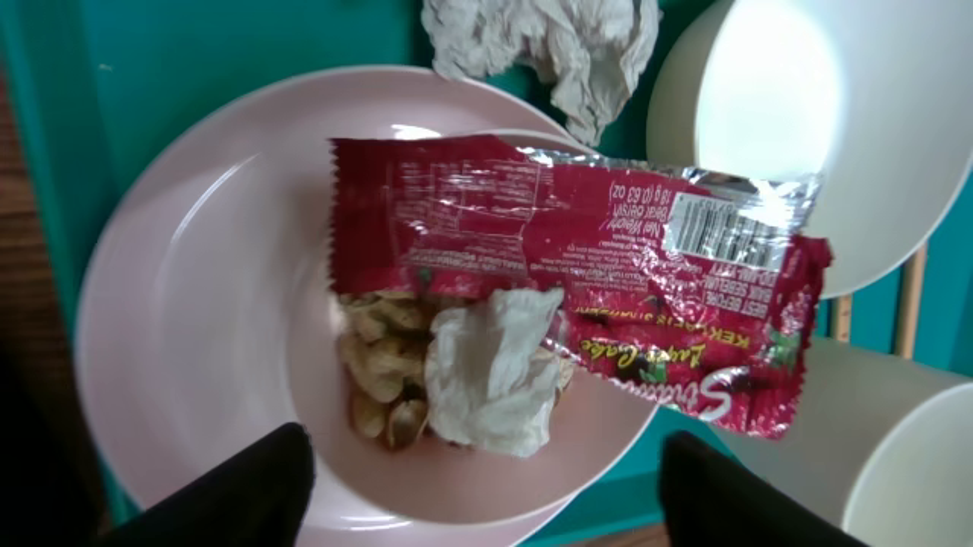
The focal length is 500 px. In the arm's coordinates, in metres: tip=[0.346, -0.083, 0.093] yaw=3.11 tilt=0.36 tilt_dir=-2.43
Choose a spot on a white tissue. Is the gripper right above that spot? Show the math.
White tissue: pixel (491, 385)
Spot straight below the gripper: (445, 372)
Offset right in the image ≈ 0.009 m
Offset up in the image ≈ -0.001 m
Image right, in the arm's axes = (cos(yaw), sin(yaw)) = (cos(3.11), sin(3.11)) = (-1.000, 0.032)
Image up, in the arm's axes = (-sin(yaw), cos(yaw)) = (-0.032, -1.000)
Move = offset right × image right + offset up × image up = 0.009 × (-1.000, 0.032) + (-0.001) × (-0.032, -1.000) = (-0.009, 0.001) m
New position = tip + move = (0.346, -0.083) + (-0.009, 0.001) = (0.337, -0.082) m
Distance to move = √((-0.009)² + 0.001²) = 0.009 m
Lined up (within 0.02 m)? 0.009 < 0.02, so yes
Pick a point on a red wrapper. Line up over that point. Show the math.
Red wrapper: pixel (472, 218)
Spot straight below the gripper: (445, 372)
Offset right in the image ≈ 0.005 m
Offset up in the image ≈ 0.041 m
Image right, in the arm's axes = (cos(yaw), sin(yaw)) = (cos(3.11), sin(3.11)) = (-1.000, 0.032)
Image up, in the arm's axes = (-sin(yaw), cos(yaw)) = (-0.032, -1.000)
Move = offset right × image right + offset up × image up = 0.005 × (-1.000, 0.032) + 0.041 × (-0.032, -1.000) = (-0.006, -0.041) m
New position = tip + move = (0.346, -0.083) + (-0.006, -0.041) = (0.340, -0.124) m
Distance to move = √((-0.006)² + (-0.041)²) = 0.041 m
Already lined up (within 0.02 m)? 0.041 ≥ 0.02, so no
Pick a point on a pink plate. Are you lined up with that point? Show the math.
Pink plate: pixel (207, 365)
Spot straight below the gripper: (445, 372)
Offset right in the image ≈ -0.070 m
Offset up in the image ≈ -0.010 m
Image right, in the arm's axes = (cos(yaw), sin(yaw)) = (cos(3.11), sin(3.11)) = (-1.000, 0.032)
Image up, in the arm's axes = (-sin(yaw), cos(yaw)) = (-0.032, -1.000)
Move = offset right × image right + offset up × image up = -0.070 × (-1.000, 0.032) + (-0.010) × (-0.032, -1.000) = (0.070, 0.008) m
New position = tip + move = (0.346, -0.083) + (0.070, 0.008) = (0.416, -0.075) m
Distance to move = √(0.070² + 0.008²) = 0.070 m
Lined up (within 0.02 m)? 0.070 ≥ 0.02, so no
